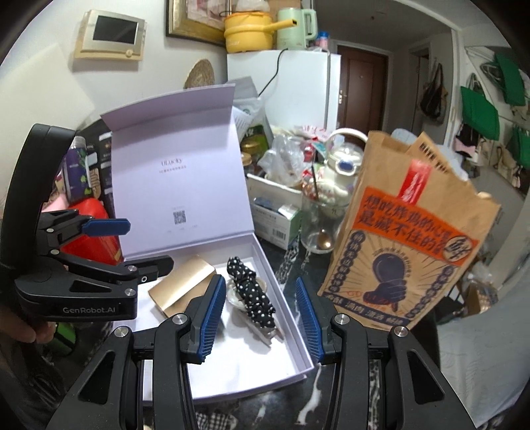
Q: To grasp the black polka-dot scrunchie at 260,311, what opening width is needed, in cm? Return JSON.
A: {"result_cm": 2.5}
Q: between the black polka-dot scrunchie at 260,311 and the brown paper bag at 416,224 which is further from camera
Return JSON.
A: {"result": "black polka-dot scrunchie"}
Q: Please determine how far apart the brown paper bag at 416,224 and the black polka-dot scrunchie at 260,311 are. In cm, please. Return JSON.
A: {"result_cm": 18.0}
